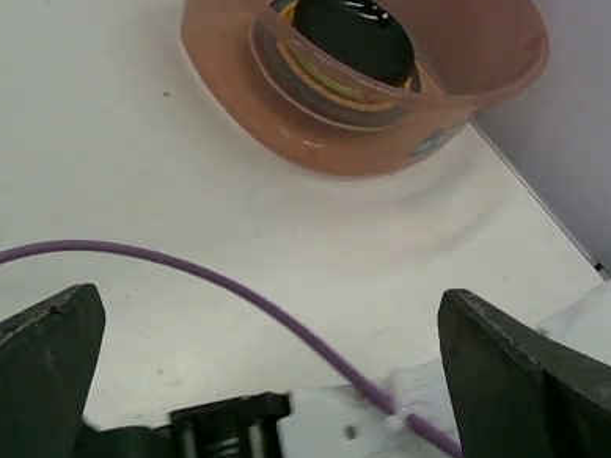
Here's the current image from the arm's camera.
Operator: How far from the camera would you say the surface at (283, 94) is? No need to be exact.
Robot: 0.68 m
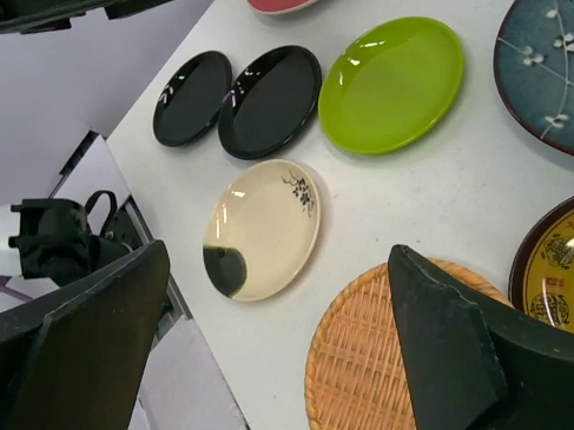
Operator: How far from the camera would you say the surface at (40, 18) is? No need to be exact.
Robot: 0.24 m
